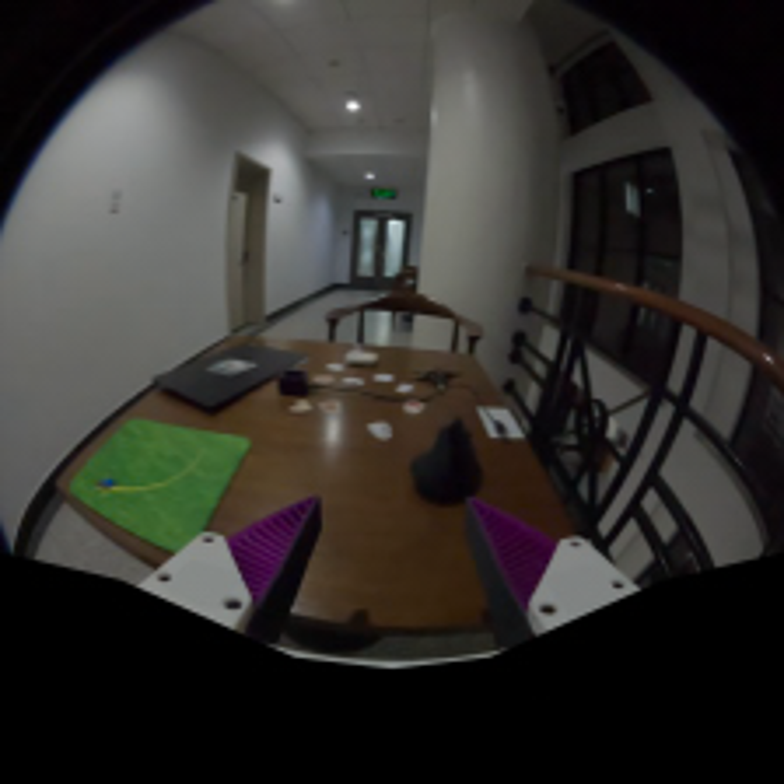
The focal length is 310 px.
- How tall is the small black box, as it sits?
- 1.1 inches
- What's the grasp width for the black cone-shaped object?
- 3.1 inches
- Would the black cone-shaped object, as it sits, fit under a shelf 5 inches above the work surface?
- yes
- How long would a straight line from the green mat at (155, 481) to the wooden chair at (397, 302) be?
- 51.3 inches
